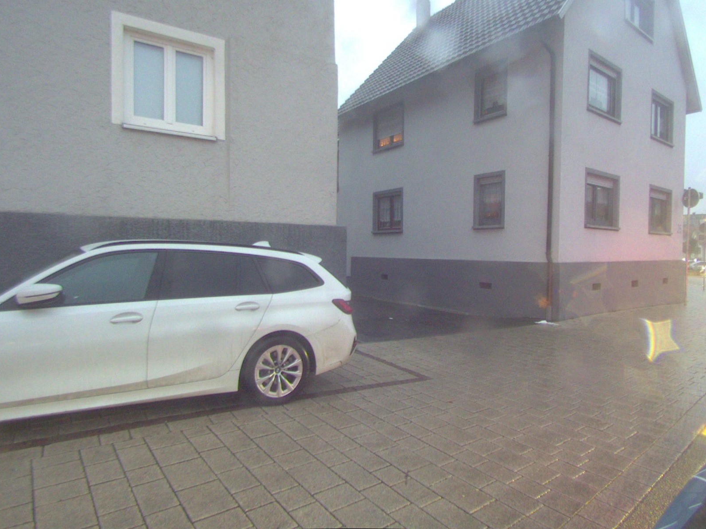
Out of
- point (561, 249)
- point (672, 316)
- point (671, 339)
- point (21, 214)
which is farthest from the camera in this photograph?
point (672, 316)

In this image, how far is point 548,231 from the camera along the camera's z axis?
1020 cm

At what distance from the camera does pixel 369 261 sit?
15.8 m

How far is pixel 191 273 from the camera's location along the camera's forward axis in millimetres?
3732

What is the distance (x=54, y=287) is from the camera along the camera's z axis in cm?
312

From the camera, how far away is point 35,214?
15.9 ft

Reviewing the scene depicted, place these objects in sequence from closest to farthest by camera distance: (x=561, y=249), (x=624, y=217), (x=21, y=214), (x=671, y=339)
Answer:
(x=21, y=214) → (x=671, y=339) → (x=561, y=249) → (x=624, y=217)

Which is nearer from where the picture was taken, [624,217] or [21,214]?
[21,214]

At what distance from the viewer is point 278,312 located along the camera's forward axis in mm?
4038

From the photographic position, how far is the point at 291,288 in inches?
166

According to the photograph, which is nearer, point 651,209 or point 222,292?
point 222,292

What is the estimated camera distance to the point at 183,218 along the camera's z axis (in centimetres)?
561

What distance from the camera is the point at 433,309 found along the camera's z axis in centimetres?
1187

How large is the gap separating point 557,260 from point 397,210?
20.0ft

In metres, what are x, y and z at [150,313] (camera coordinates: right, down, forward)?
(-1.61, 0.37, 3.49)

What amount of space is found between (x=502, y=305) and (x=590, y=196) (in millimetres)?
3528

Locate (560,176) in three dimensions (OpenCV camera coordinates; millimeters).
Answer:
(4710, -1910, 9884)

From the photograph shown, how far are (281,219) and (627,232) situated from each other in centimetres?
1022

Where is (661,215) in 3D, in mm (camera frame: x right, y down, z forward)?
(10179, -1540, 14347)

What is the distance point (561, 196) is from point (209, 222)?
7.89 metres

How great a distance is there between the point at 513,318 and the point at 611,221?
4238mm

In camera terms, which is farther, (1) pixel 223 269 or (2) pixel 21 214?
(2) pixel 21 214

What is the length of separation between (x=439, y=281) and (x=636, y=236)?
18.5ft
